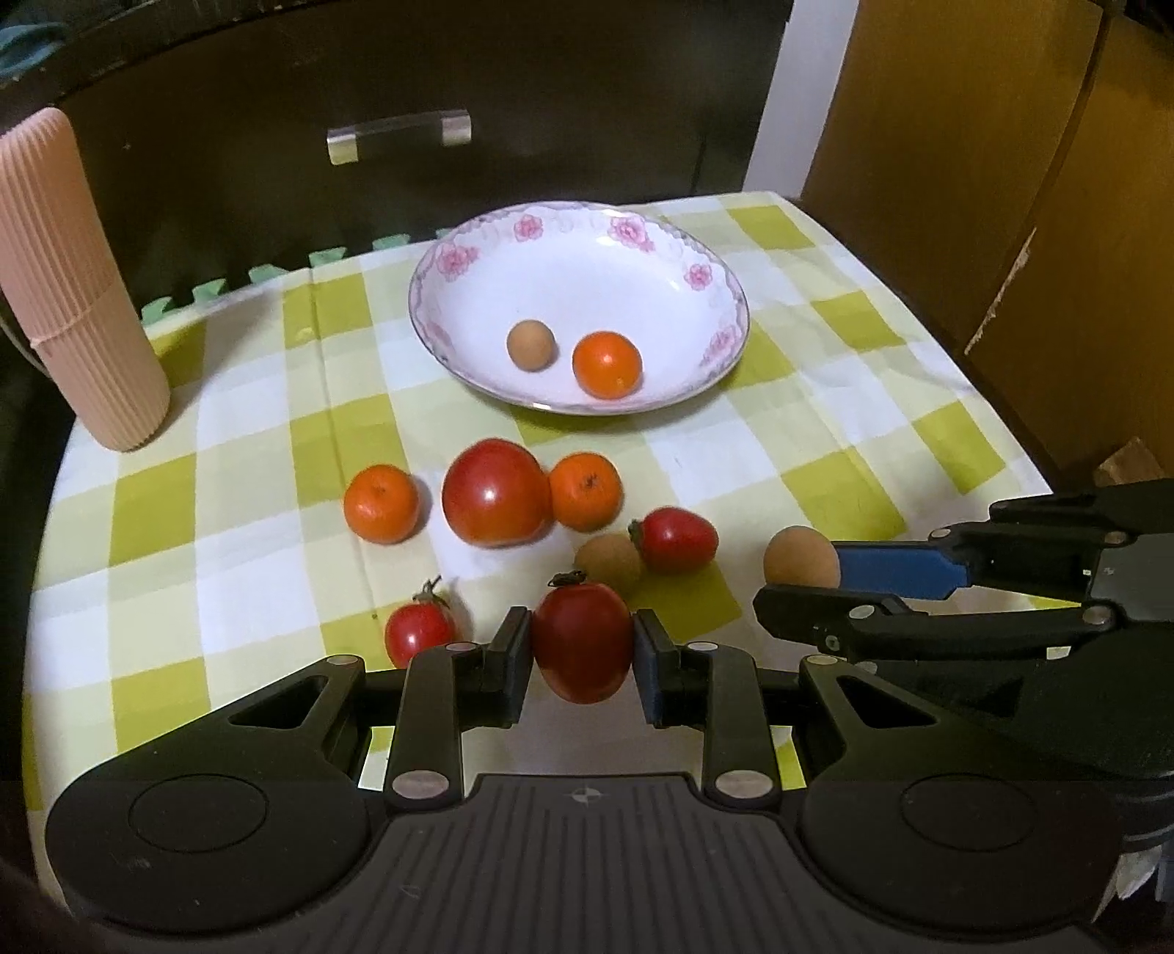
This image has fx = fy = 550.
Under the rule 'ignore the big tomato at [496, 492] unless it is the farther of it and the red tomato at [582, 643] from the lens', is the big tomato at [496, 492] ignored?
no
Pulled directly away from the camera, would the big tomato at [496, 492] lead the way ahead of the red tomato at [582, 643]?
yes
